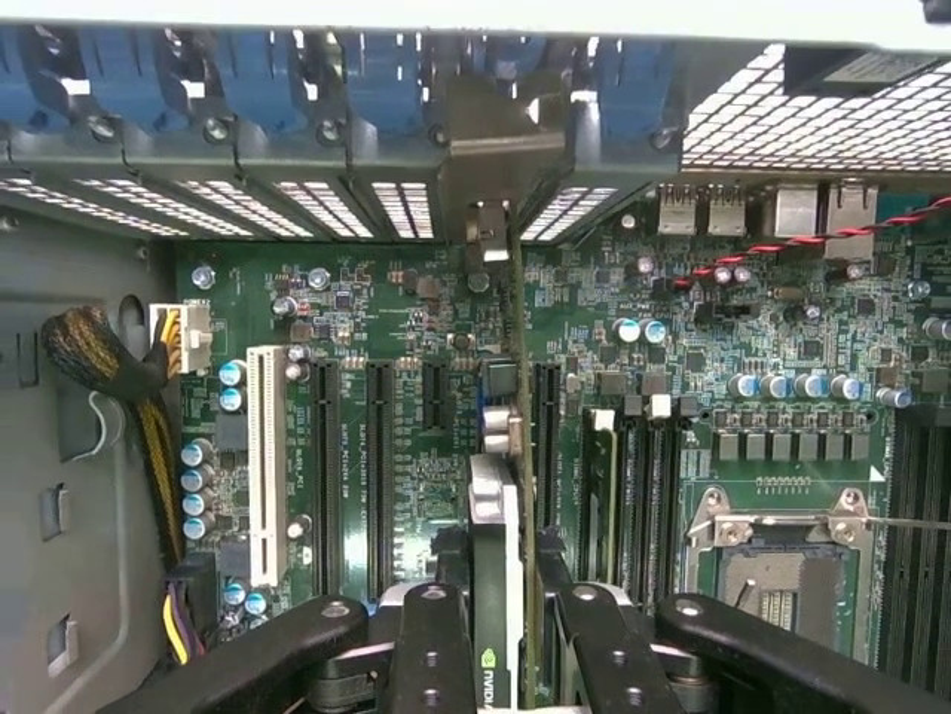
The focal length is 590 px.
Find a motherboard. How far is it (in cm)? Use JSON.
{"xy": [715, 409], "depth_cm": 22.4}
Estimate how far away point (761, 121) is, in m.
0.138
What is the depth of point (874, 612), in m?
0.233
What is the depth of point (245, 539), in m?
0.219
